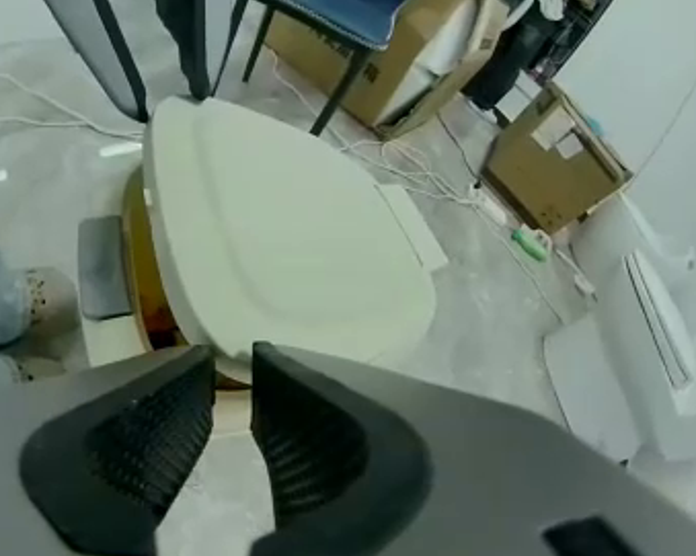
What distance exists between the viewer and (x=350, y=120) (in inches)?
46.58

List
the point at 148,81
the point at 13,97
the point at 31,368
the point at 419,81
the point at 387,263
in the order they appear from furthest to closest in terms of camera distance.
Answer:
the point at 419,81 → the point at 148,81 → the point at 13,97 → the point at 31,368 → the point at 387,263

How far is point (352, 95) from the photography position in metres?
1.131

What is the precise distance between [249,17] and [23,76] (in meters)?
1.190

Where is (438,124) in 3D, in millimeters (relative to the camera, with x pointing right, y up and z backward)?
(546, 816, -1676)

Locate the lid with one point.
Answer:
[278, 230]

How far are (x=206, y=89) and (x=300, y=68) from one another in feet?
4.148

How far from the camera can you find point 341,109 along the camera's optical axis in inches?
46.79

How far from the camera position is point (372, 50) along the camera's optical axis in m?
0.586

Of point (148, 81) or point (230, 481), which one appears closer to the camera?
point (230, 481)

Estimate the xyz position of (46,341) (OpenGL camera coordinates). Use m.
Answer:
(-0.475, -0.143, -0.371)

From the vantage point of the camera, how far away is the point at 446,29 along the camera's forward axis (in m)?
0.838

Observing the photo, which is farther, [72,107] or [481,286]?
[481,286]

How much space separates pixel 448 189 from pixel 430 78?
18.99 inches

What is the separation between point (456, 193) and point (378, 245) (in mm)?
1221

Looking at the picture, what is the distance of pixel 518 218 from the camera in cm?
161.0

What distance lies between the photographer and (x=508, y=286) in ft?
4.150

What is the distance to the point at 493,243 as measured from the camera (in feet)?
4.425
